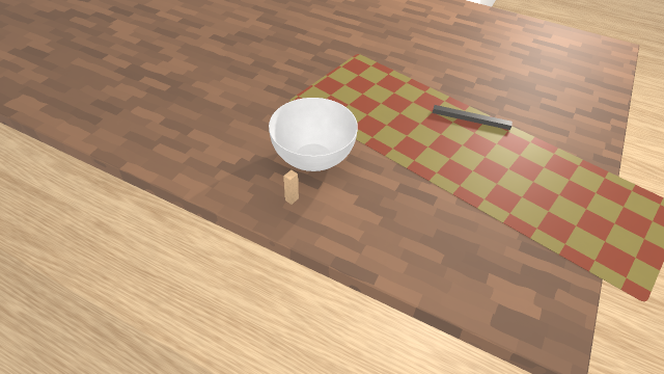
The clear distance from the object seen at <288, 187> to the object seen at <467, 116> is 299 mm.
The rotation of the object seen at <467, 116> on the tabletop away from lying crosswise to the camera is 18°.
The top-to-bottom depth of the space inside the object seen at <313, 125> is 64 mm.
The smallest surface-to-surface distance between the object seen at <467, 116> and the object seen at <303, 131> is 174 mm.
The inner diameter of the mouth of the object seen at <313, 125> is 128 mm.
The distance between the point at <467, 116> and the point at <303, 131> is 282 mm.
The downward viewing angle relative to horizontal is 48°.
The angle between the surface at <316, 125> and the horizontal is 52°.
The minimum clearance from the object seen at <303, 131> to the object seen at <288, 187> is 19 mm.
